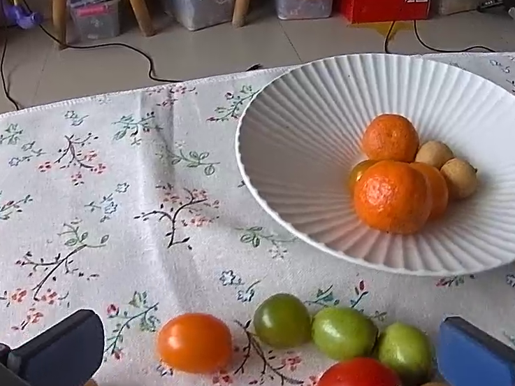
**The arm must reach the tan round fruit at (462, 178), starting from the smooth orange tomato at (194, 342); which direction across the image is that, right or left? Answer in JSON.**
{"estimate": "right"}

**If the items were listed from top to bottom as they appear in the image, would the smooth orange tomato at (194, 342) come after the tan round fruit at (462, 178)? Answer in JSON.**
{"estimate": "yes"}

**To get the tan round fruit at (462, 178) sliding toward the smooth orange tomato at (194, 342), which side of it do I hit, left or right, camera view? Answer in JSON.**
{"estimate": "right"}

